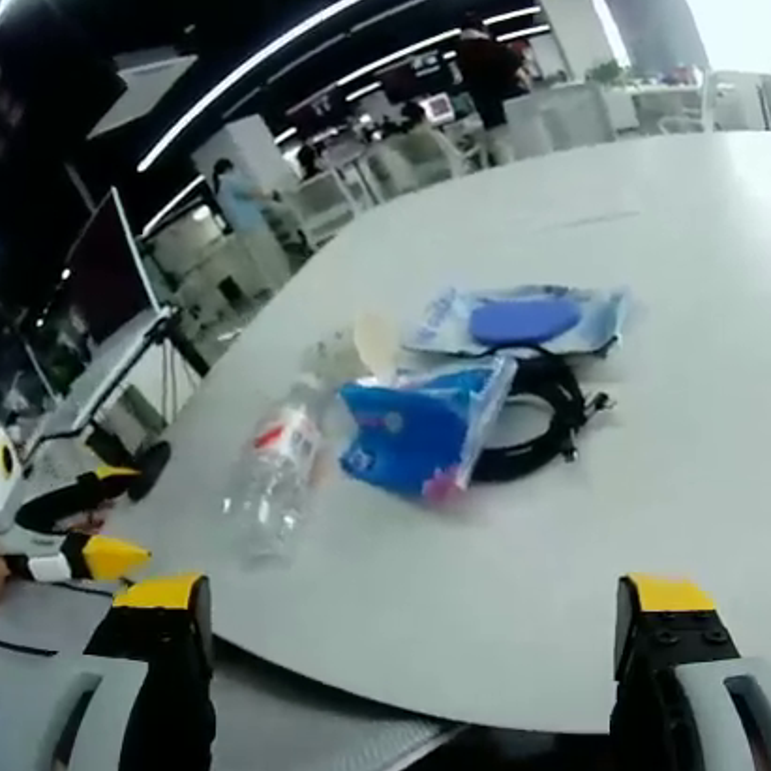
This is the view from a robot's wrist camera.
If a robot used the bottle seen at column 272, row 475's position as its estimate of where the blue tissue pack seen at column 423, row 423 is, which way would that estimate be off in the image, right or left?
Left.
Starting at the bottle seen at column 272, row 475 and applying the offset to the blue tissue pack twice, on which side of the blue tissue pack do you land, right or left?
Right.
